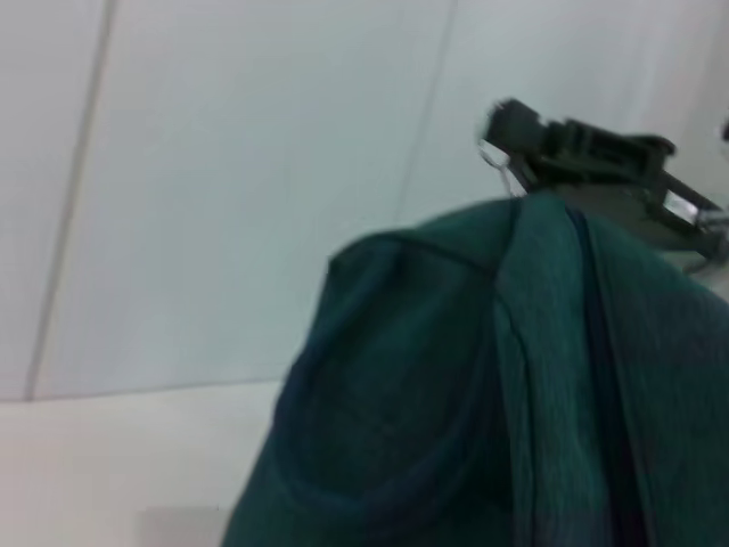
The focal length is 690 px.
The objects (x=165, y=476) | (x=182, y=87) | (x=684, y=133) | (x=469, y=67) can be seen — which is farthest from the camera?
(x=684, y=133)

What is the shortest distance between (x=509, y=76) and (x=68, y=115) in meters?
0.566

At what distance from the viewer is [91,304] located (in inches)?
18.89

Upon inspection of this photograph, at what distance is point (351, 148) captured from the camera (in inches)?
25.46

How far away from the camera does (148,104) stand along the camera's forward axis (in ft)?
1.528

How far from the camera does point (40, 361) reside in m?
0.462

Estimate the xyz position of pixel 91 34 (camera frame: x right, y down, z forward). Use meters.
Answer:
(-0.159, -0.145, 0.419)

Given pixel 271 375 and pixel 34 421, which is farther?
pixel 271 375

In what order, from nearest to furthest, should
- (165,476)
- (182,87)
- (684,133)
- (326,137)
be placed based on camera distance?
1. (165,476)
2. (182,87)
3. (326,137)
4. (684,133)

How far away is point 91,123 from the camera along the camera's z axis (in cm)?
43.8

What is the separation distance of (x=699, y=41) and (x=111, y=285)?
1333 millimetres

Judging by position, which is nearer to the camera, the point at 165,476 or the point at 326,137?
the point at 165,476

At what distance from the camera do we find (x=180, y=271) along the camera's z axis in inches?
20.93

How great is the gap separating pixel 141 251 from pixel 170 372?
0.111m

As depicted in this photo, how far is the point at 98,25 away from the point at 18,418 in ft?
0.795

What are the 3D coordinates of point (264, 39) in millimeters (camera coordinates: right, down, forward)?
(-69, -179, 524)

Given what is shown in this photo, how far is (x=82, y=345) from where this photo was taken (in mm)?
484

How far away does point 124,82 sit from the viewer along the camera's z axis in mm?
447

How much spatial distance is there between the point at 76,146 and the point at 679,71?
4.084 feet

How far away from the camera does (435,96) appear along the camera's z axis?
0.729m

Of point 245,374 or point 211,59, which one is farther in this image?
point 245,374

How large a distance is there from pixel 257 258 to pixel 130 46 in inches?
8.20

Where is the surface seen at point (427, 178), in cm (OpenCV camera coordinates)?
(7.8, -10.9, 76.7)
